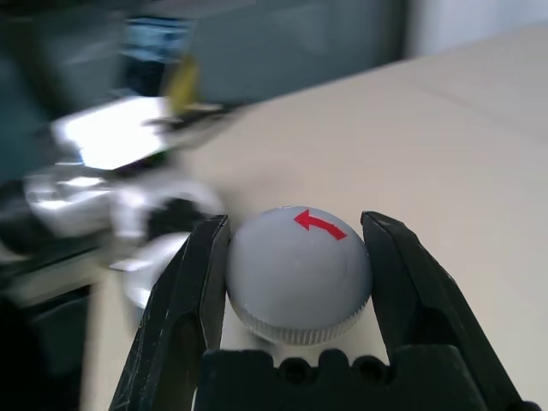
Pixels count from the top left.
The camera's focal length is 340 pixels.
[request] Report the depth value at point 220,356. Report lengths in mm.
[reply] 62 mm.
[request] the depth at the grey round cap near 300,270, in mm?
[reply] 102 mm.
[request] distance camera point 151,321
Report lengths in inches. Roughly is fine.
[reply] 3 in.
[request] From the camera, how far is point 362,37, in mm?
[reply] 1425 mm.
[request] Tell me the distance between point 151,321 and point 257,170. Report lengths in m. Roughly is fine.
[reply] 0.45 m.
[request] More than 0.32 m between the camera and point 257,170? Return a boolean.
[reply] True
